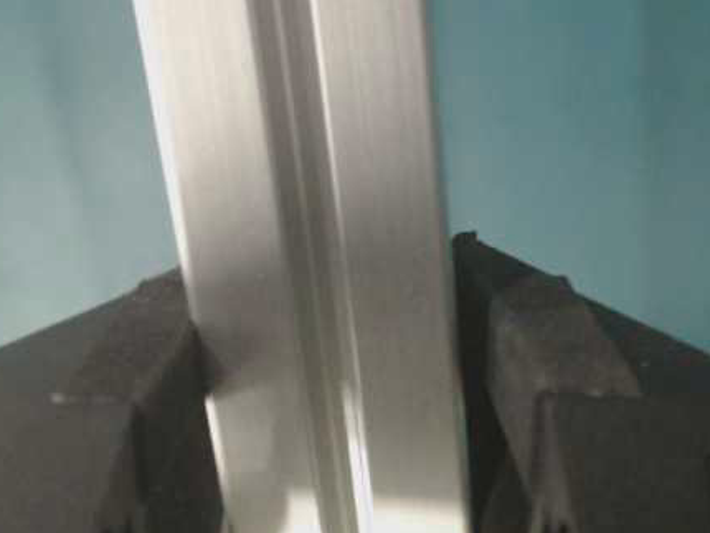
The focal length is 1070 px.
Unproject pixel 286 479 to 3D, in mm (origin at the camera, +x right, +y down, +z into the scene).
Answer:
(-8, 25, 126)

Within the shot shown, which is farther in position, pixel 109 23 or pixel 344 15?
pixel 109 23

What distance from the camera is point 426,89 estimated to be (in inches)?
4.34

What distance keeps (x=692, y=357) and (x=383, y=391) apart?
3.5 centimetres

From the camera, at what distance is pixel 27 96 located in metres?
0.456

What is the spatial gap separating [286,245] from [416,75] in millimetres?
23

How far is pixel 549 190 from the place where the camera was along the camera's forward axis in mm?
466

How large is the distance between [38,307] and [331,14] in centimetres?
41.6

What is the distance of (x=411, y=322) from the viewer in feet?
0.391

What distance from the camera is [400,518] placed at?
128 millimetres

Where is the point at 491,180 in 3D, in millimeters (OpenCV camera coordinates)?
(59, -37, 465)

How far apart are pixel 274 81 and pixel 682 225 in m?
0.389

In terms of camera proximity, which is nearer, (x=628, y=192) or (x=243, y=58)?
(x=243, y=58)

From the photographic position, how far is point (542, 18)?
0.438m

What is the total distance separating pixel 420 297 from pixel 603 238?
0.370m

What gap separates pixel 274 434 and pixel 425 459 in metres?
0.018

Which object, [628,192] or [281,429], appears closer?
[281,429]

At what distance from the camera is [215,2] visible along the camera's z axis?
0.107 meters

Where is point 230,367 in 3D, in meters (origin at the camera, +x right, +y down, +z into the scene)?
(-0.014, 0.011, 0.121)

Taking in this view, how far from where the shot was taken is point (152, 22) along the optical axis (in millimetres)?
108

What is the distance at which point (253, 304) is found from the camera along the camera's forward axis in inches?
4.66
